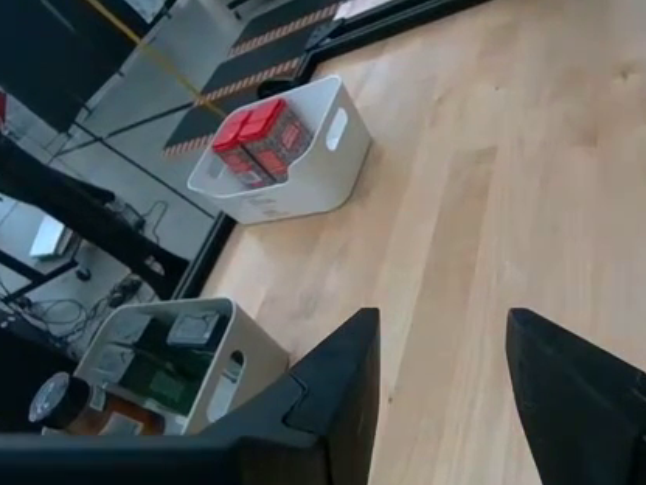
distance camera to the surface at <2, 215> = 3.52 metres
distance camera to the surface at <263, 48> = 3.61 metres
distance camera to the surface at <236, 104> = 3.27 metres
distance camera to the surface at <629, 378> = 0.07 metres
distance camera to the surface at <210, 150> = 0.65 metres
